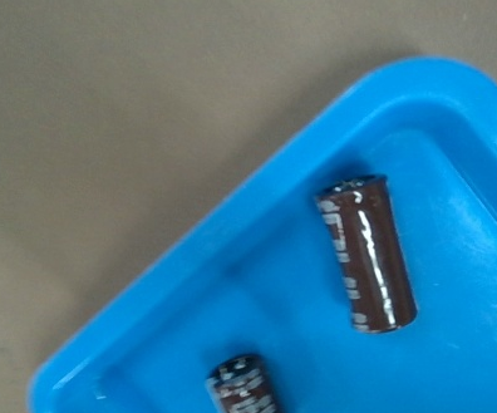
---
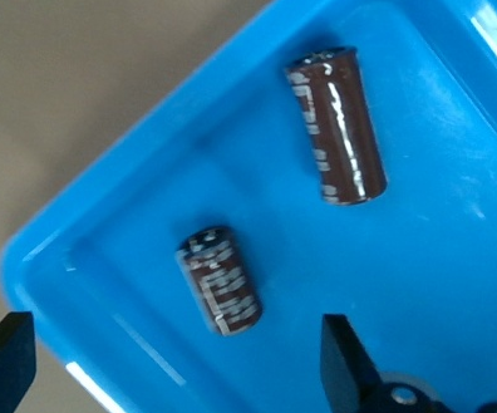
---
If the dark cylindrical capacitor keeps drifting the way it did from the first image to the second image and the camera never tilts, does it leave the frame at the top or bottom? top
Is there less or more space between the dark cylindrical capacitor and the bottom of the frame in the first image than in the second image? less
